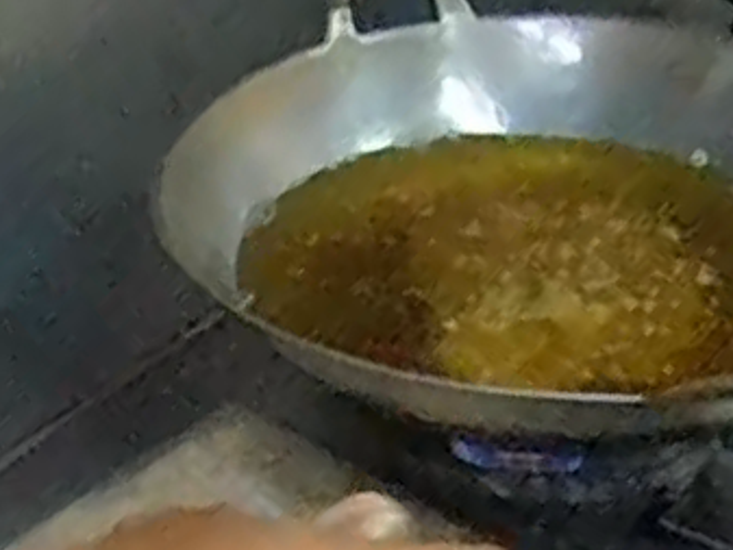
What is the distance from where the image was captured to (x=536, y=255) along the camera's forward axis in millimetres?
962

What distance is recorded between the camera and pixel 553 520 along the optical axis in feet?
2.973

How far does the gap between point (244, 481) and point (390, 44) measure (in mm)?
427

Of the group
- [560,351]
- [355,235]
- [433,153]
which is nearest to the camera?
[560,351]

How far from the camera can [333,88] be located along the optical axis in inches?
43.12

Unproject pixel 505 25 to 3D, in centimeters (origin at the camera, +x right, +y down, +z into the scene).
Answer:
(11.9, -21.8, 113.6)

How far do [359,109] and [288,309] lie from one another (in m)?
0.262

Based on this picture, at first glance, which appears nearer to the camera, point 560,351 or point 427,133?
point 560,351

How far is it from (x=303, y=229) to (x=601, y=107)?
0.285 meters

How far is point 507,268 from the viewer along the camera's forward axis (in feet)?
3.112

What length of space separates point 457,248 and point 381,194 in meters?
0.101

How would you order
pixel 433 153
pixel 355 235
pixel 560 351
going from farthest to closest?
pixel 433 153, pixel 355 235, pixel 560 351

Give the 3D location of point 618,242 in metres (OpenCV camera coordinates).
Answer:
(0.187, -0.024, 0.979)

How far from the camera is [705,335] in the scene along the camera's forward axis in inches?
34.50

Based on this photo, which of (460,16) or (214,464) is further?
(460,16)

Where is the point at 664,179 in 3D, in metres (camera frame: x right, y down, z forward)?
(0.245, -0.079, 1.097)

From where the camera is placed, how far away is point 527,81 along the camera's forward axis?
1.125 meters

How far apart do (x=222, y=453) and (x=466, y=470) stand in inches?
6.97

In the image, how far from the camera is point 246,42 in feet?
3.746

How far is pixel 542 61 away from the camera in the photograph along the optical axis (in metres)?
1.111

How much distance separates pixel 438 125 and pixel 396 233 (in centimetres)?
16.7

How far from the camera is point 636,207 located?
3.357 feet

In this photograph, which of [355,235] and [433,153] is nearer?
[355,235]
